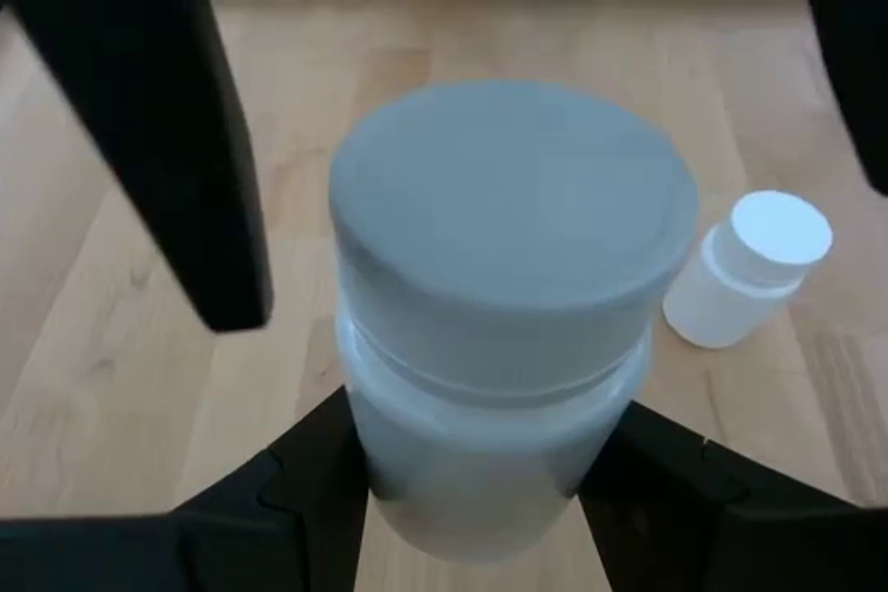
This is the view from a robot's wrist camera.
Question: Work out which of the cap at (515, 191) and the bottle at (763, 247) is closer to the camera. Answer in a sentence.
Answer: The cap is closest.

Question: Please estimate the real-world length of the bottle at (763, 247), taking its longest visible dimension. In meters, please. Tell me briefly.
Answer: Around 0.076 metres, longest side.

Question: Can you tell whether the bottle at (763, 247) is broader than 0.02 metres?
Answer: yes

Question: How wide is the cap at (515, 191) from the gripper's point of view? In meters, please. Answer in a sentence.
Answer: My estimate is 0.031 metres.

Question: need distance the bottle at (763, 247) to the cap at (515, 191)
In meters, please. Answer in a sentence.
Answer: It's about 0.190 metres.

